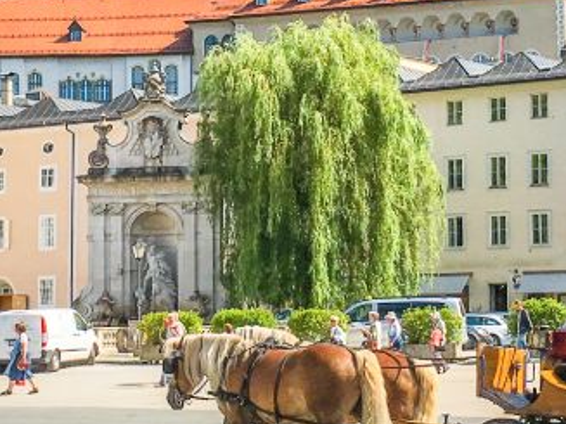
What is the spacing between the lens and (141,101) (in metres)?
58.6

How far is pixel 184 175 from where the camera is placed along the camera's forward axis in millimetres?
58821

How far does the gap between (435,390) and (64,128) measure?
64.6 metres

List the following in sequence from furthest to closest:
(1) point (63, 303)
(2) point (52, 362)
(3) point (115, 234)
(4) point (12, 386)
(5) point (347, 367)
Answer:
(1) point (63, 303) → (3) point (115, 234) → (2) point (52, 362) → (4) point (12, 386) → (5) point (347, 367)

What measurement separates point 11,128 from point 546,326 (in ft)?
141

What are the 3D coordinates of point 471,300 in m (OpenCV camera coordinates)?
(7.35, 3.44, 65.74)

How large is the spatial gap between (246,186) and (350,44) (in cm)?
524

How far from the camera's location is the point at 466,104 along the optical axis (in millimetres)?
66378

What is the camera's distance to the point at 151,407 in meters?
27.3

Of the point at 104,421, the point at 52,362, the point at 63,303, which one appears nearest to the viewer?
the point at 104,421

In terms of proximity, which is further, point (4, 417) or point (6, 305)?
point (6, 305)

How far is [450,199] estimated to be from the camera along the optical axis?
6638cm

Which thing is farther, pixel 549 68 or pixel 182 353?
pixel 549 68

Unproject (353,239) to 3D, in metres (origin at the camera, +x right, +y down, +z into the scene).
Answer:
(1.93, 0.75, 45.86)

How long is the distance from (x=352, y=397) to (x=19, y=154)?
66.4 meters

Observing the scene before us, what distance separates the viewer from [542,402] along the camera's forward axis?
453 inches

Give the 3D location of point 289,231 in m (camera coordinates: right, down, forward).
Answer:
(0.19, 0.51, 45.40)

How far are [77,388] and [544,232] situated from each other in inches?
1324

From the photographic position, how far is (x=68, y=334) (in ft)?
136

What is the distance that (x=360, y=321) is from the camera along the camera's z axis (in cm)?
4233

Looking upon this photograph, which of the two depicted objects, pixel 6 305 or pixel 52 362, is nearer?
pixel 52 362

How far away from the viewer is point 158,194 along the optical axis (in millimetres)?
59187

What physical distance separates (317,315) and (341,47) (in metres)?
11.7
